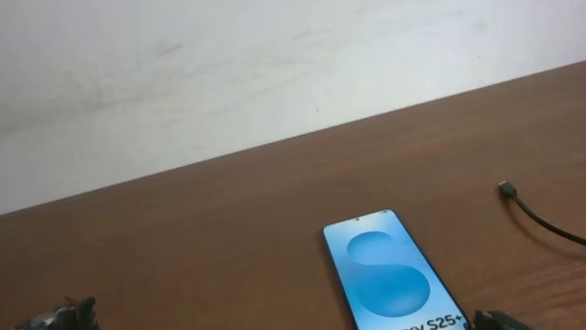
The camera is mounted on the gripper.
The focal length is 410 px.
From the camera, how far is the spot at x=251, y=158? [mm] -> Approximately 606 millimetres.
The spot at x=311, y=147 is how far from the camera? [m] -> Approximately 0.598 metres.
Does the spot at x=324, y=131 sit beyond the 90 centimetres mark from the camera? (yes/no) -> No.
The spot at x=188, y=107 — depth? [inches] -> Approximately 23.5 inches.
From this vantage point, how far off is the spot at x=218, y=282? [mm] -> Approximately 377 millimetres.
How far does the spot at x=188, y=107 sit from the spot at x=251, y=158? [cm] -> Approximately 11.8 centimetres.
